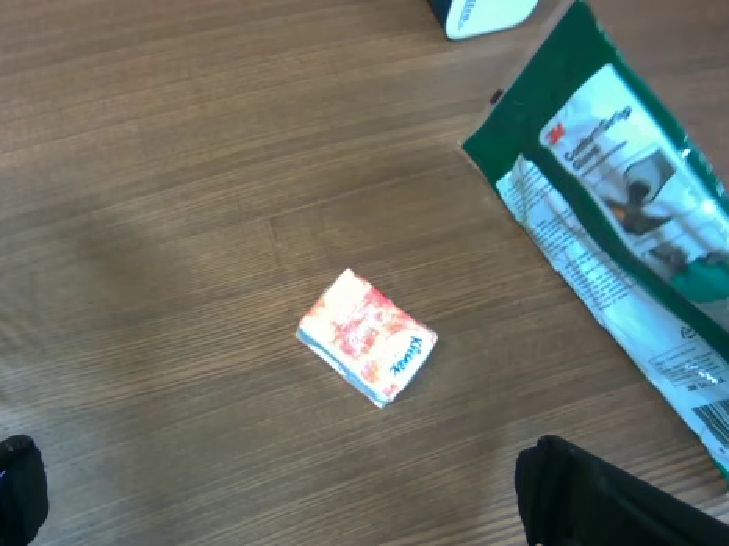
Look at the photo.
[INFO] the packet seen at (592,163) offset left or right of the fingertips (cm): right: 17
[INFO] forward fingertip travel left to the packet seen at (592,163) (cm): 21
